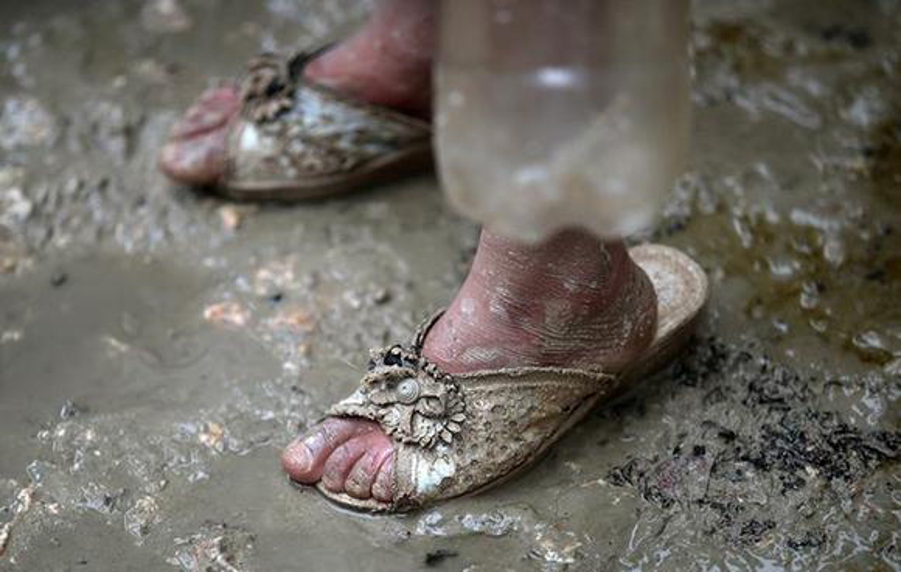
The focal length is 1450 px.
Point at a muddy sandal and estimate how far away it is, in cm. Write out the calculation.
Pixel: (499, 401)
Endpoints: (322, 488), (704, 302)
Size in pixels = sqrt((704 - 322)^2 + (488 - 302)^2) = 425 px
Physical size ≈ 22.2 cm
Distance = focal length * physical size / size in pixels = 1450 * 22.2 / 425 = 75.7 cm
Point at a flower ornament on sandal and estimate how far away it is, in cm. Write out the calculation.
Pixel: (409, 398)
Endpoints: (362, 380), (463, 422)
Size in pixels = sqrt((463 - 362)^2 + (422 - 380)^2) = 109 px
Physical size ≈ 5.7 cm
Distance = focal length * physical size / size in pixels = 1450 * 5.7 / 109 = 75.8 cm
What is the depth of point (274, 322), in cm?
86.8
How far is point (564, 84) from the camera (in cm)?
60.6
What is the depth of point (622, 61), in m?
0.607
